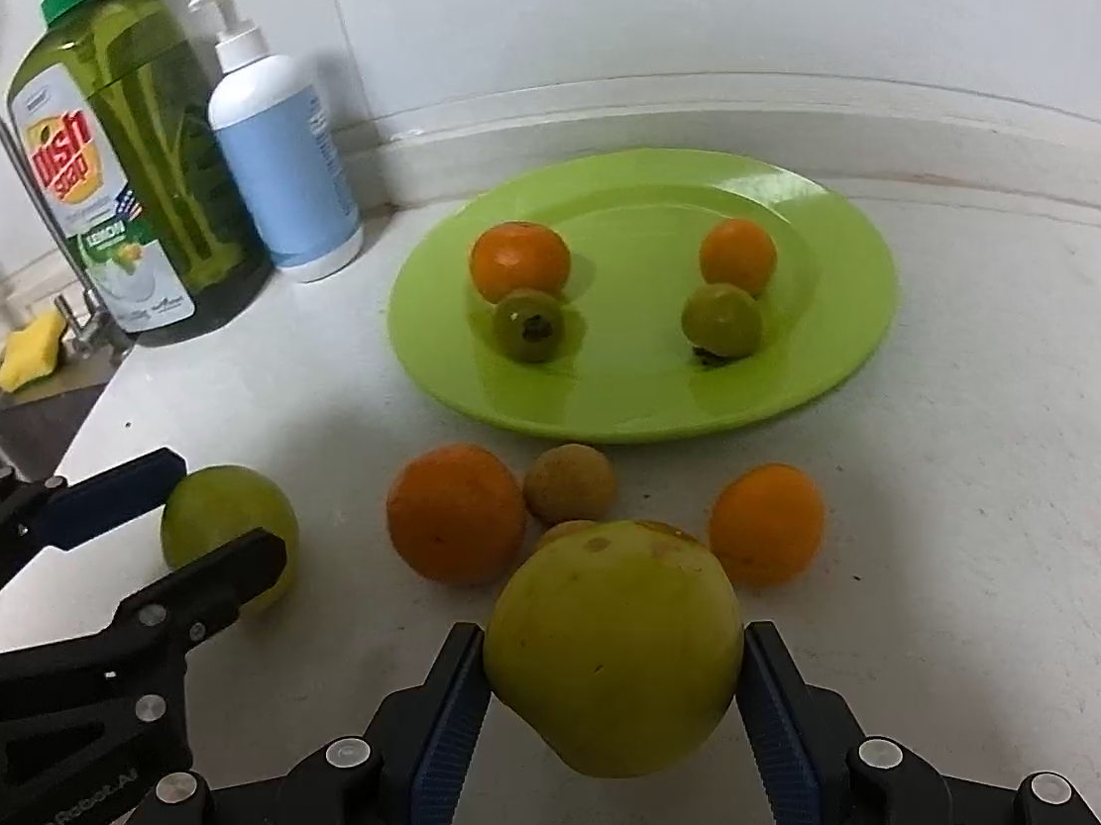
If someone viewed this photo upside down, would the smaller orange at pixel (x=512, y=257) look higher than the yellow-green fruit at pixel (x=611, y=646) to them? Format: JSON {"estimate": "no"}
Reading the picture upward from its lower edge, which comes last, the yellow-green fruit at pixel (x=611, y=646) or the smaller orange at pixel (x=512, y=257)? Format: JSON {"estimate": "the smaller orange"}
Suppose scene points in front of the lens get negative z values. Which object's z is the minimum of the two, the yellow-green fruit at pixel (x=611, y=646) or the smaller orange at pixel (x=512, y=257)? Format: JSON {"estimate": "the smaller orange"}
